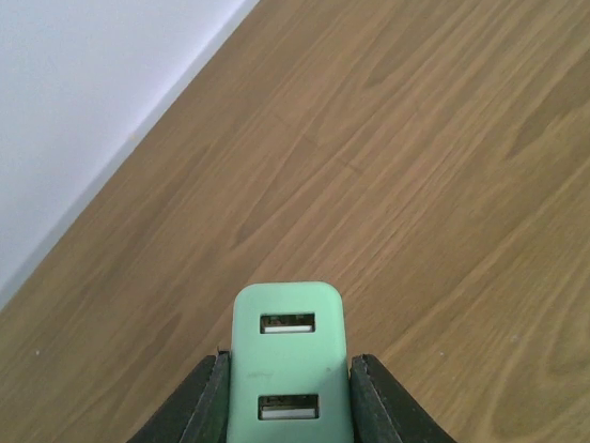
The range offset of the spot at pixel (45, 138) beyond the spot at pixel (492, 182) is 79 millimetres.
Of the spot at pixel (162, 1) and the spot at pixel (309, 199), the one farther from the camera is the spot at pixel (162, 1).
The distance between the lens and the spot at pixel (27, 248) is 326 millimetres.
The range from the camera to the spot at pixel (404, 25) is 259 millimetres.
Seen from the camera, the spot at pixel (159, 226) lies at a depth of 282 millimetres.
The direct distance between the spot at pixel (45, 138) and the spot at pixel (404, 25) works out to 250 millimetres.
